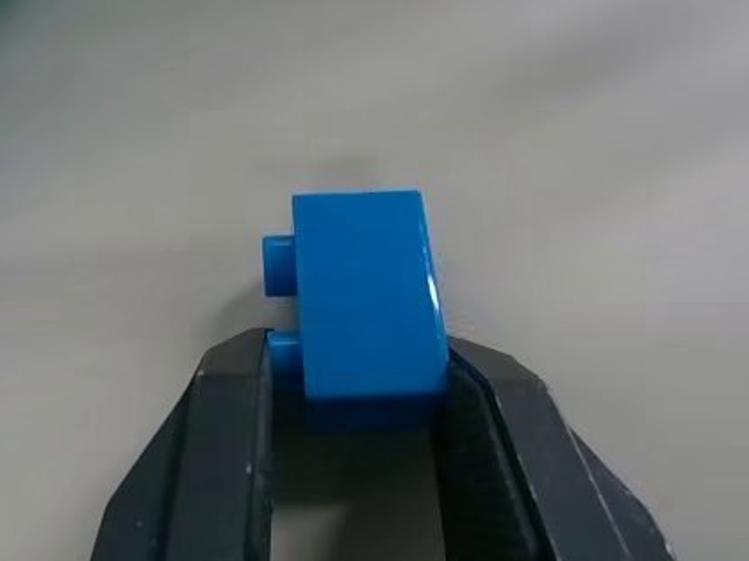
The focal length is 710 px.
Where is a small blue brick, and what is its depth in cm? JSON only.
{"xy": [368, 346], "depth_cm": 8.5}
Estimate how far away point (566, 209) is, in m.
0.122
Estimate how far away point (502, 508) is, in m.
0.065
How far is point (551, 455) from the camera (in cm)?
6.6
